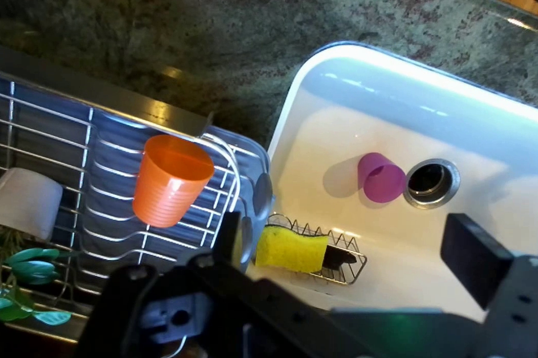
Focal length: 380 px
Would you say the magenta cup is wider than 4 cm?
Yes.

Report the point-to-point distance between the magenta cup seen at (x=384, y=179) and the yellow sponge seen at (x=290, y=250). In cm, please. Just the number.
22.0

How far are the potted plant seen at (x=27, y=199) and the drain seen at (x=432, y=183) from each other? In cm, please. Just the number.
70.7

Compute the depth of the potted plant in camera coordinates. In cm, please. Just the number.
40.8

